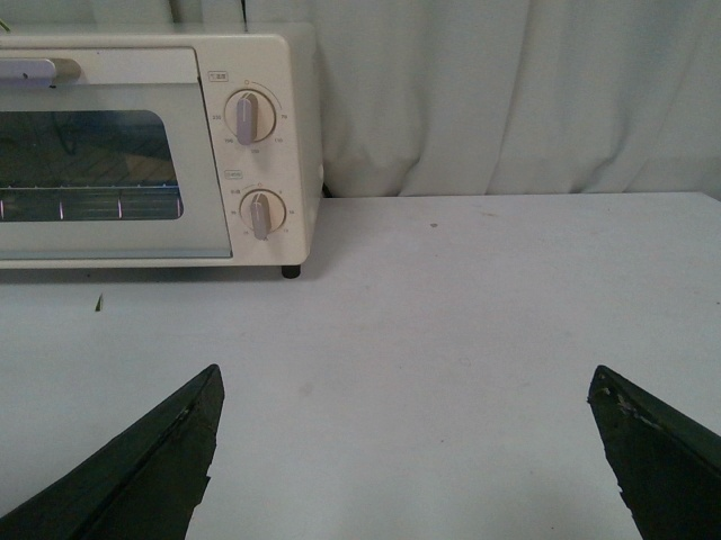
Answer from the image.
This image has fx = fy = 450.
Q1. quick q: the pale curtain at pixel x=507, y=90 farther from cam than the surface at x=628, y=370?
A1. yes

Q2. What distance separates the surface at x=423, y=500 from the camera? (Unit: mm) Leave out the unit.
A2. 234

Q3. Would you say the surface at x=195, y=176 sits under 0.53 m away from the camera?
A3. yes

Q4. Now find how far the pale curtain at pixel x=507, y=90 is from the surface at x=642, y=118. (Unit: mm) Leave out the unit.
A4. 171

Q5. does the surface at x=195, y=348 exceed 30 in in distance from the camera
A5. no

